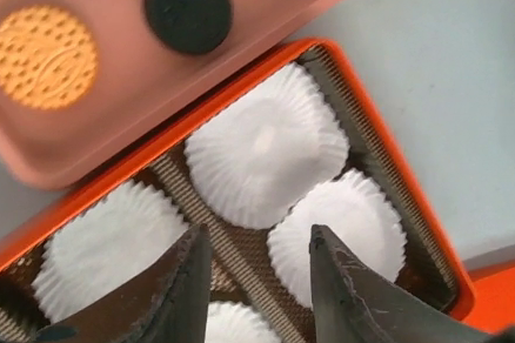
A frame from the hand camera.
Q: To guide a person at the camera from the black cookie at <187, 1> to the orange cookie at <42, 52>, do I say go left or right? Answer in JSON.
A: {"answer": "left"}
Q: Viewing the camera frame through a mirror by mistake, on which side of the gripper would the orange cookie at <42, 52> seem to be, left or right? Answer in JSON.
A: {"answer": "right"}
